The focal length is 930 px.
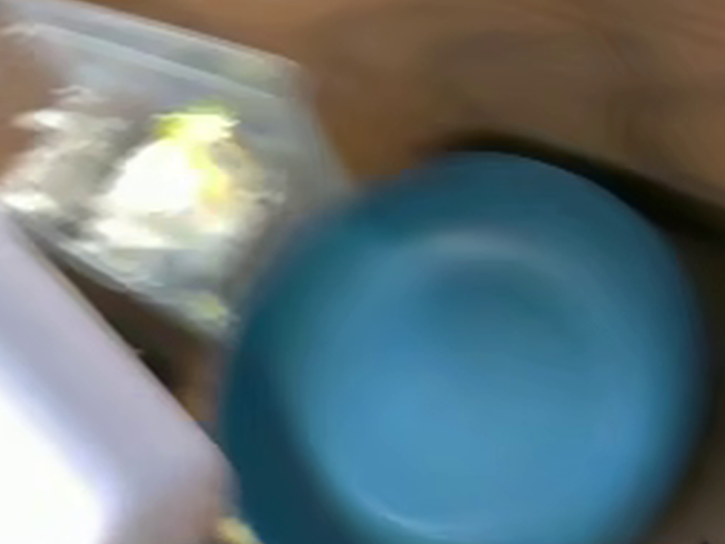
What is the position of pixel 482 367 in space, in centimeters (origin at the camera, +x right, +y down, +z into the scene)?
(5.2, 4.3, 42.7)

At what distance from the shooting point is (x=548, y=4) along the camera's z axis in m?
0.524

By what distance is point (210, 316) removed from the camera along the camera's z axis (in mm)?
493

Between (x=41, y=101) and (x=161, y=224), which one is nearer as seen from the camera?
(x=161, y=224)

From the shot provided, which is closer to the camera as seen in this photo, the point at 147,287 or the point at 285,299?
the point at 285,299

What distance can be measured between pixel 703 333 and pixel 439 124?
7.15 inches

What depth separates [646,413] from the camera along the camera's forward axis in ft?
1.226

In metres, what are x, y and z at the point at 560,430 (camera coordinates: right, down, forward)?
(0.079, 0.066, 0.398)

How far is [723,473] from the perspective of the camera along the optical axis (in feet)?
1.208

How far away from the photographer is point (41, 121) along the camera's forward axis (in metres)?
0.668

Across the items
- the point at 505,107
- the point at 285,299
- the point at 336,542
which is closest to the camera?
the point at 336,542

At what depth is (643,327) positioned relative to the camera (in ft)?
1.274

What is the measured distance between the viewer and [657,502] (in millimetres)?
370

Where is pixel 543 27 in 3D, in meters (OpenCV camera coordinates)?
(0.092, -0.129, 0.518)

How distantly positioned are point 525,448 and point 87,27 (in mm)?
380

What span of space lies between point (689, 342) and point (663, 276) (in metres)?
0.027

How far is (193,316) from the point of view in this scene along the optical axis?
501mm

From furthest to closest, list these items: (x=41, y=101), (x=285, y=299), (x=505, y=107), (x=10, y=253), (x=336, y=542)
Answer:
(x=41, y=101), (x=505, y=107), (x=285, y=299), (x=336, y=542), (x=10, y=253)

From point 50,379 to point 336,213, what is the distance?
306mm

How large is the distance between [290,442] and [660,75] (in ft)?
0.807

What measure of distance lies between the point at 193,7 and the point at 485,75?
25.4cm

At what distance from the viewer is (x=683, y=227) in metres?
0.425
